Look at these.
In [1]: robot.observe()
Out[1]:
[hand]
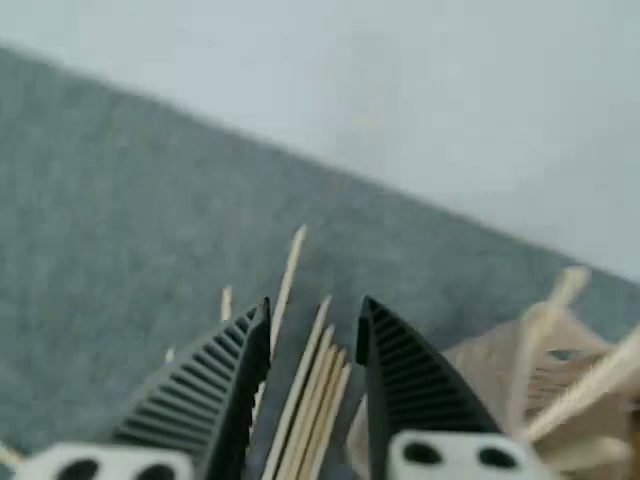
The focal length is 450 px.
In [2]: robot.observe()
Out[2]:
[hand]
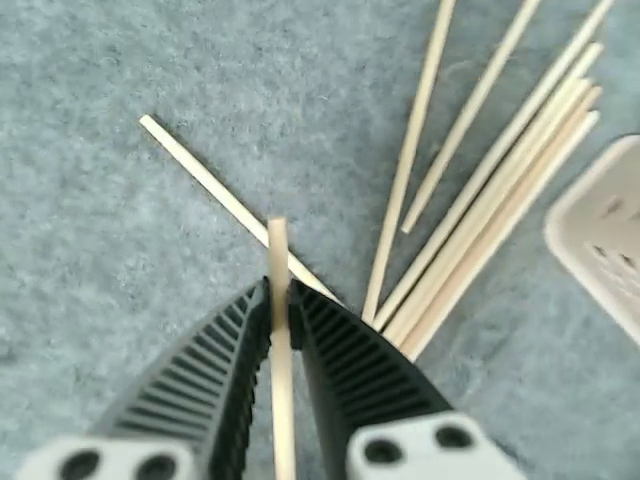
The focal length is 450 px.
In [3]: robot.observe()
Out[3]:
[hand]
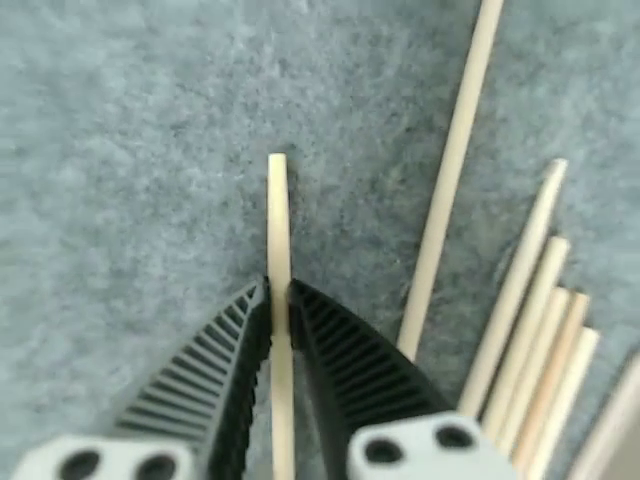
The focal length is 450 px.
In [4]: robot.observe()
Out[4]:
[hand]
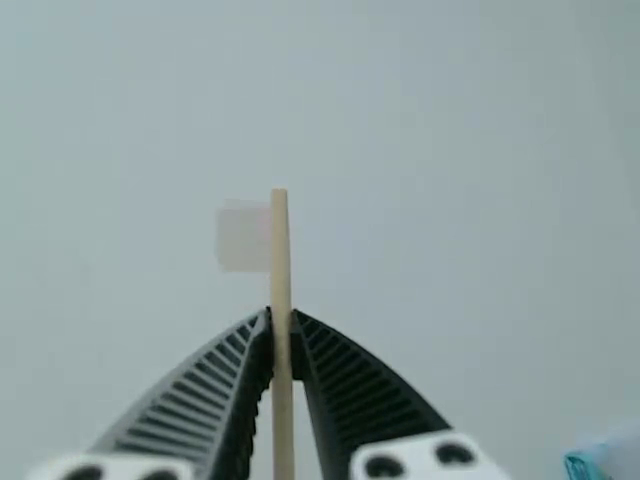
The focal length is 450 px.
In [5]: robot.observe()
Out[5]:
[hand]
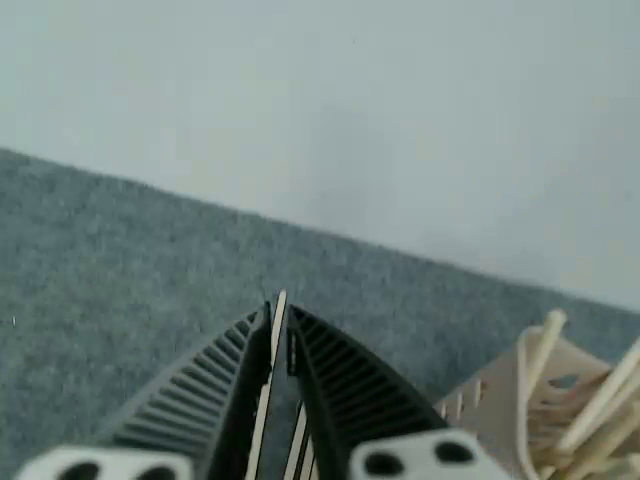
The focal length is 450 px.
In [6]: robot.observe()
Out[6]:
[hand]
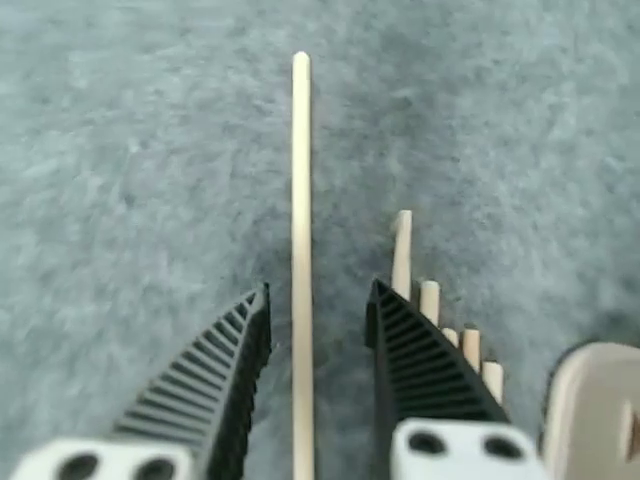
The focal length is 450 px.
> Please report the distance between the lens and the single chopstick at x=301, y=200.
The single chopstick at x=301, y=200 sits about 14.0 cm away.
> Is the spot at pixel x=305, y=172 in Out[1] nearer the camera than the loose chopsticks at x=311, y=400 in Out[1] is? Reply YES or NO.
NO.
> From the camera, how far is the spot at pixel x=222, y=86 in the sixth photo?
14.6 cm from the camera.
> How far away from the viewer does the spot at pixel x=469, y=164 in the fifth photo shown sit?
About 38.8 cm.
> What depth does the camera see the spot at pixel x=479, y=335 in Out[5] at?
That's 40.2 cm.
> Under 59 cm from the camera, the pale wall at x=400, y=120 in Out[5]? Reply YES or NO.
YES.
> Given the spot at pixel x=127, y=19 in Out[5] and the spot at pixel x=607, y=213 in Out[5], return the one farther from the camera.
The spot at pixel x=607, y=213 in Out[5].
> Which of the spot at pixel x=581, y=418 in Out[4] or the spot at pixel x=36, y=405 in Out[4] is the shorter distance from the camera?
It's the spot at pixel x=36, y=405 in Out[4].
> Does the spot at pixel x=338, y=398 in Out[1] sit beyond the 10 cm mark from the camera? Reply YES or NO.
YES.
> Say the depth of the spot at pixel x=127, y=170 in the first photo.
Looks like 34.1 cm.
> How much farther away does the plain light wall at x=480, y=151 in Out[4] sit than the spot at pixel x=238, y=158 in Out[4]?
Just about 6.4 cm.
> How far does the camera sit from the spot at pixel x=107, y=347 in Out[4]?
Roughly 32.1 cm from the viewpoint.
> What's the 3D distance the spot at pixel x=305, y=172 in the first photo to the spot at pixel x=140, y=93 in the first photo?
15.4 cm or so.
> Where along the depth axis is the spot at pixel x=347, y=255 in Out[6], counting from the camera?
Looks like 14.0 cm.
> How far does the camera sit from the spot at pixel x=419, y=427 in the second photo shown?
7.5 cm or so.
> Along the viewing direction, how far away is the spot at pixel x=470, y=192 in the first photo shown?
Close to 45.5 cm.
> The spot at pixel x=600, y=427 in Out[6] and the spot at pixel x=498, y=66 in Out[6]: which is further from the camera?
It would be the spot at pixel x=498, y=66 in Out[6].
